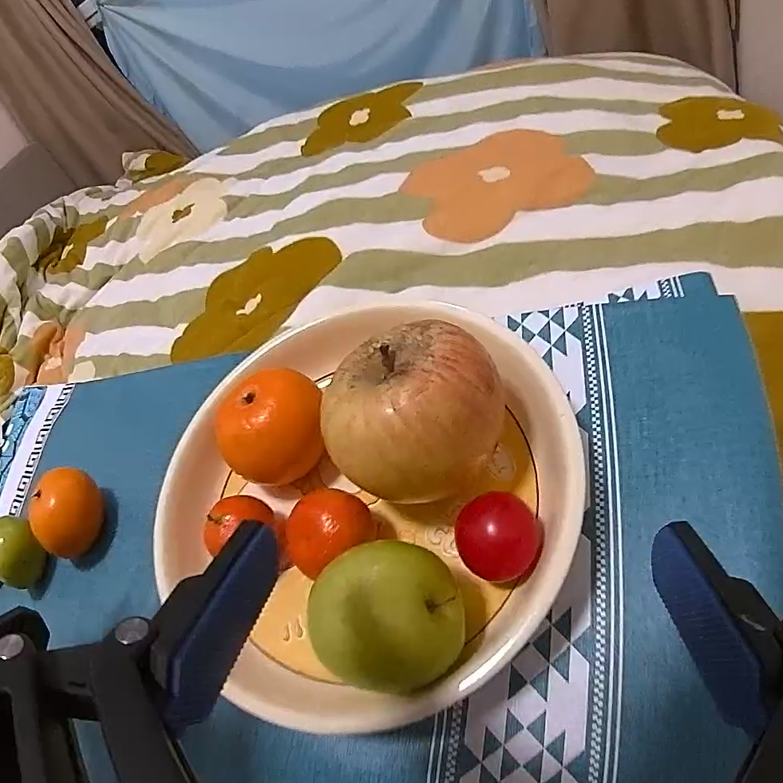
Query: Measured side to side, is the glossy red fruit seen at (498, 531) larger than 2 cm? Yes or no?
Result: Yes.
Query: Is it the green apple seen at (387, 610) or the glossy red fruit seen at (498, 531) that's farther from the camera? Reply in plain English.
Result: Looking at the green apple seen at (387, 610) and the glossy red fruit seen at (498, 531), the one further back is the glossy red fruit.
